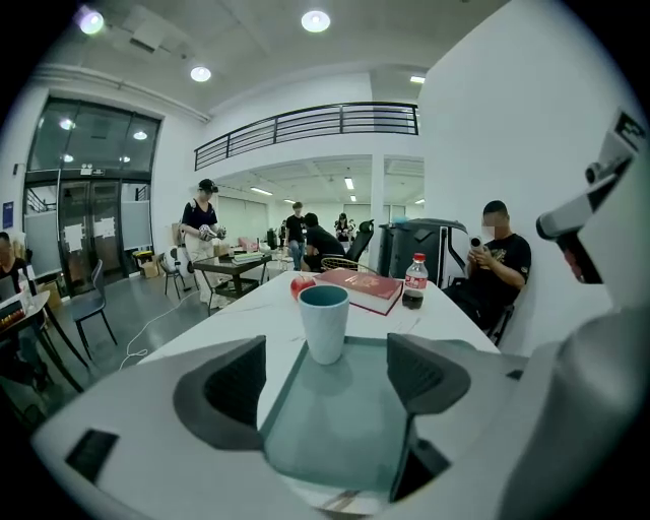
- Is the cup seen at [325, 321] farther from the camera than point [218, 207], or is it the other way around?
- My answer is point [218, 207].
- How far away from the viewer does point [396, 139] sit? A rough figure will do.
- It's roughly 224 cm from the lens.
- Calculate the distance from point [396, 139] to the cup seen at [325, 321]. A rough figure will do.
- The distance is about 336 cm.
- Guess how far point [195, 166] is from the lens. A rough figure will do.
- Roughly 353 cm from the viewpoint.
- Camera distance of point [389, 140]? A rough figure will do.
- Roughly 228 cm from the viewpoint.
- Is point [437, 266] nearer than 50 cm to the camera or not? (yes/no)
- no
